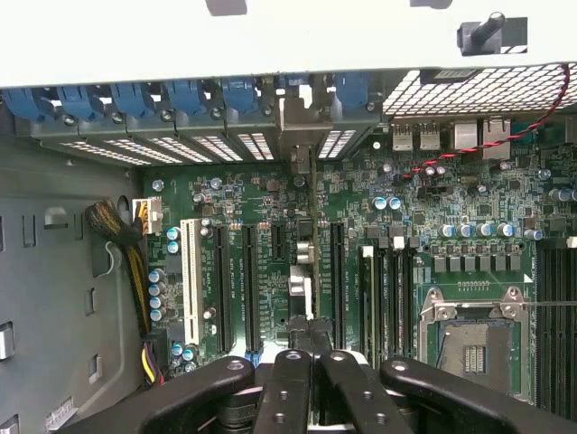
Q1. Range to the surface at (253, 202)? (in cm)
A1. 25.2 centimetres.

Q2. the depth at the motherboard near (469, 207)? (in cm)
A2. 24.8 centimetres.

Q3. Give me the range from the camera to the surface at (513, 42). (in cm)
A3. 10.0 centimetres.

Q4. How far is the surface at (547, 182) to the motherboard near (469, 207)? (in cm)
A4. 5.7 centimetres.

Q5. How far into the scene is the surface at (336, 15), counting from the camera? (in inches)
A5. 3.9 inches.

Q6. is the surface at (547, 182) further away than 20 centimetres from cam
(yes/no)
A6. Yes.

